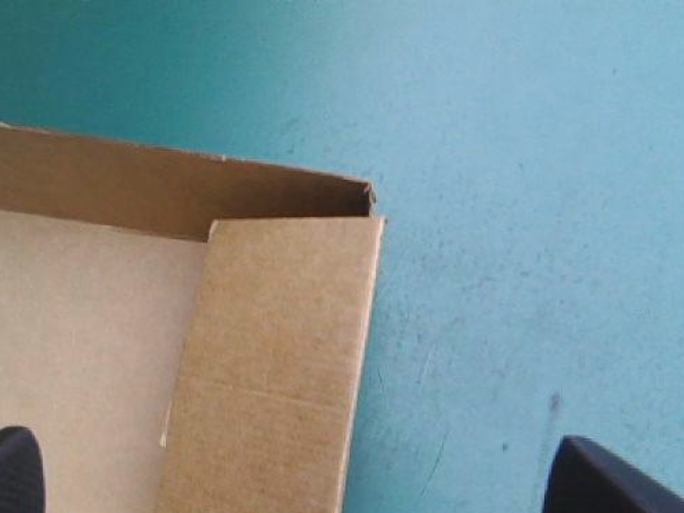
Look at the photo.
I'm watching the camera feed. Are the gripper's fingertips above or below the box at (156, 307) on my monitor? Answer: below
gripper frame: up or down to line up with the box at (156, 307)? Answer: down
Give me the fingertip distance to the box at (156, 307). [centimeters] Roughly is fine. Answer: 30
